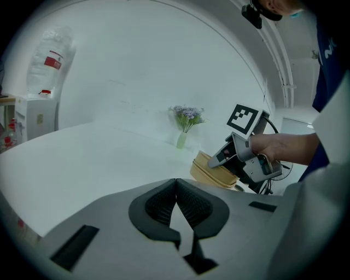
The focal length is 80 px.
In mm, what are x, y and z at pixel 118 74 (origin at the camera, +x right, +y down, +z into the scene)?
(-383, -443, 420)

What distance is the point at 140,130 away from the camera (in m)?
0.580

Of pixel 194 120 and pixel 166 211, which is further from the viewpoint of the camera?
pixel 194 120

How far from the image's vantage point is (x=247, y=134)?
0.125 metres

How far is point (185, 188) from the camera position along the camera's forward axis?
84mm

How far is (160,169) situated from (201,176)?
0.147 m

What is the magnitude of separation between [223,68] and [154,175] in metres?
1.129

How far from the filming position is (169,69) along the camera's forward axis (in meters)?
0.519

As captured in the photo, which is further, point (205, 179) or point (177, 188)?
point (205, 179)

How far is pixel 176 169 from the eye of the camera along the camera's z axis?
1.056 ft

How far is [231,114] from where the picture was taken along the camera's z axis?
16.0 cm

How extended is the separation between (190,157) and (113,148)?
0.436 meters

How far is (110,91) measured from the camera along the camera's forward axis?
43.6 cm

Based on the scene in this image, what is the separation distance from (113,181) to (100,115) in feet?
1.813

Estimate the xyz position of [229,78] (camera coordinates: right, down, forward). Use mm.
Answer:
(618, -689, 708)

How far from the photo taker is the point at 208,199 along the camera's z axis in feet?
0.188

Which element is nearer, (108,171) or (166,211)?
(166,211)
